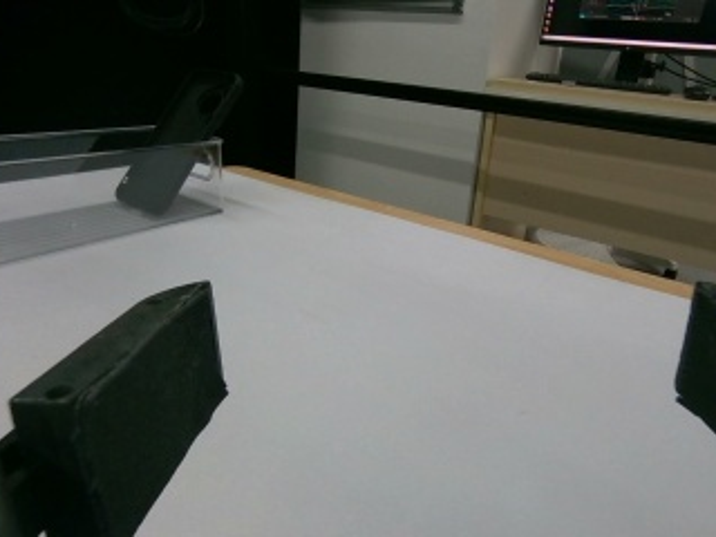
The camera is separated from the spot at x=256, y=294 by 35 cm.
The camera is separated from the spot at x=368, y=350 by 29 cm.
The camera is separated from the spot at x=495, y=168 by 152 cm.
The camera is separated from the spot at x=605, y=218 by 136 cm.
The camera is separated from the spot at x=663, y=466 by 21 cm.
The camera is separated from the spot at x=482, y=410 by 24 cm.
